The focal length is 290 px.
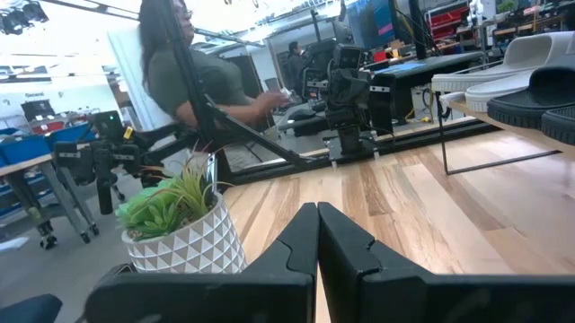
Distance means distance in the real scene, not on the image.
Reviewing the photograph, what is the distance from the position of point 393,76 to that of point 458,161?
21.4 centimetres

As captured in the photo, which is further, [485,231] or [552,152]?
[552,152]

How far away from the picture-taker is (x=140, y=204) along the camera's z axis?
13.67 inches

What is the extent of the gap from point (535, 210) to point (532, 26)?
537.0 centimetres

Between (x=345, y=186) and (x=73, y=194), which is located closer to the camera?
(x=345, y=186)

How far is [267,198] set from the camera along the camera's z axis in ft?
2.198

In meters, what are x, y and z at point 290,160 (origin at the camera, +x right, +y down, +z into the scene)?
(0.006, -0.008, 0.780)

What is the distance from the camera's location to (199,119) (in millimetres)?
765

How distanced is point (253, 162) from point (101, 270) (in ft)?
7.338

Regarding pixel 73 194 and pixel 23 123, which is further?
pixel 23 123

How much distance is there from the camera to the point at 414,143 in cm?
72.6

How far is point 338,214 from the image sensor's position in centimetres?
9.3

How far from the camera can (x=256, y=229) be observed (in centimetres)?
54.5

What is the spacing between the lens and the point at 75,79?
4031 mm

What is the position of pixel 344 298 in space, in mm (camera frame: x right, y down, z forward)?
(14, 33, 70)

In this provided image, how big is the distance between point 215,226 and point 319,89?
349 millimetres

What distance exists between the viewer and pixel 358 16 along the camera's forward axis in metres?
1.189
